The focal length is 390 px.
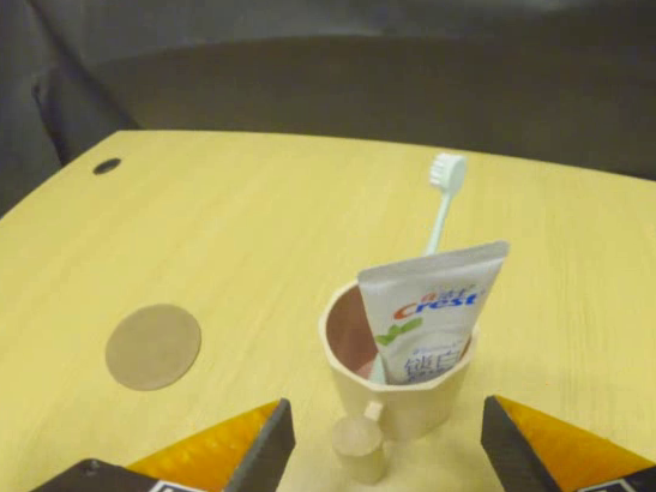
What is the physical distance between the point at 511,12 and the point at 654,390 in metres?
0.452

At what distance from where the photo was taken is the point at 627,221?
364mm

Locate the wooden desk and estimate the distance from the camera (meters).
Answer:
(244, 228), 0.435 meters

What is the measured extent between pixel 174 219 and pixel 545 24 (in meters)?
0.517

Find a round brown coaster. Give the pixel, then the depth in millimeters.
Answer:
[154,346], 304 millimeters

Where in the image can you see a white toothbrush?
[450, 181]

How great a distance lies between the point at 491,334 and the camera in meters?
0.282

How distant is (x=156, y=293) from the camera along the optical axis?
0.359 metres

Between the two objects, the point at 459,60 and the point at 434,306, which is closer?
the point at 434,306

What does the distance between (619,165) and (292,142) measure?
1.638 ft

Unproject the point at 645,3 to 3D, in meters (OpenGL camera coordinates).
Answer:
(0.323, 0.302, -0.219)

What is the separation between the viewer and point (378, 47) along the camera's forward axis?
42.3cm

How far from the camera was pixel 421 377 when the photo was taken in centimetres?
16.5

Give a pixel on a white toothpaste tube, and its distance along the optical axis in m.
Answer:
(429, 310), 0.132 m

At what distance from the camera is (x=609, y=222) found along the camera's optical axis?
1.209ft

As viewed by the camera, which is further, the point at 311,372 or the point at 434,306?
the point at 311,372

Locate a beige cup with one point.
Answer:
[399,390]

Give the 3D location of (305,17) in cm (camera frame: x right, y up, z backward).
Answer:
(-4.4, 33.9, -42.5)

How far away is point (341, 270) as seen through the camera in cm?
36.3

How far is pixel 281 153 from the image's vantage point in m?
0.564

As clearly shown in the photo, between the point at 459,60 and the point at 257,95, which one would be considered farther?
the point at 257,95

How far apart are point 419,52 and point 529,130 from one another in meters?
0.187
